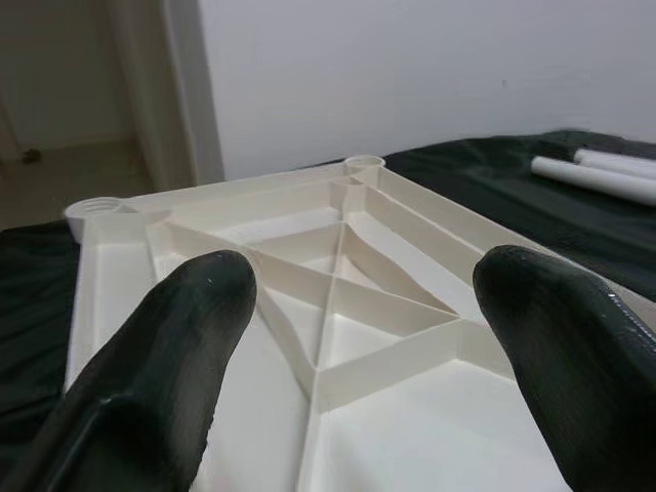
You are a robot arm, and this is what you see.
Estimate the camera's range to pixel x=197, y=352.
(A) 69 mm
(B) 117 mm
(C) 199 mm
A
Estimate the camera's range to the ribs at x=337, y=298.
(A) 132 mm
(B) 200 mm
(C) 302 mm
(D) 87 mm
C
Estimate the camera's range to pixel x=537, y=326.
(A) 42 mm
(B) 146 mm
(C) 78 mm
C
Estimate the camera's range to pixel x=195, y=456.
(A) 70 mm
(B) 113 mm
A
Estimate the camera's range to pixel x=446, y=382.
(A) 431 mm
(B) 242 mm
B
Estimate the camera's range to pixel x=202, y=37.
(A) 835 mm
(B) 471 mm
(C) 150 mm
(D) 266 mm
B
